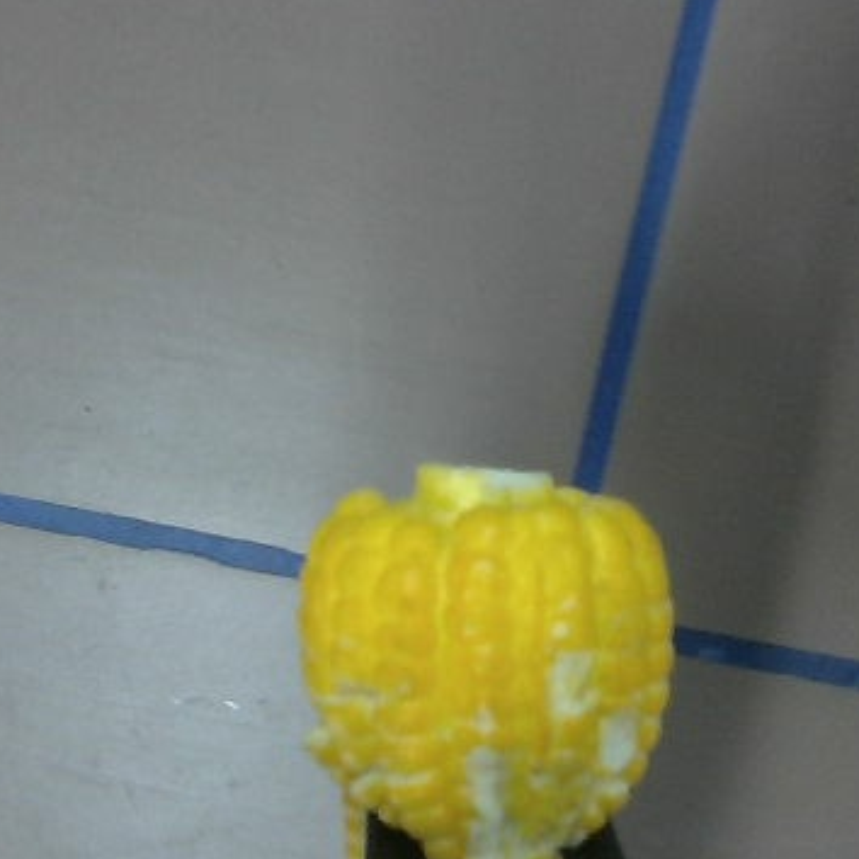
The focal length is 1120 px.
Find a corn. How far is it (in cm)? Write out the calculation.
Pixel: (488, 617)
Opposite edges: (314, 751), (649, 751)
Apparent span = 649 - 314 = 335 px
True span ≈ 4.0 cm
Depth = focal length × true span / apparent span = 1120 × 4.0 / 335 = 13.4 cm
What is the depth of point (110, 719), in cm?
39.8
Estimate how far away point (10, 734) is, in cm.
40.1
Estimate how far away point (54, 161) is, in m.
0.37
